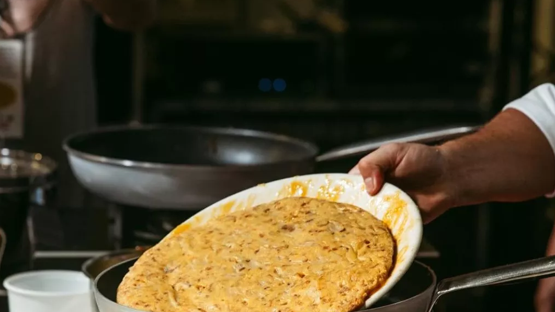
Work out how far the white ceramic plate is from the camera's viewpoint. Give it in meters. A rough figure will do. ~1.5 m.
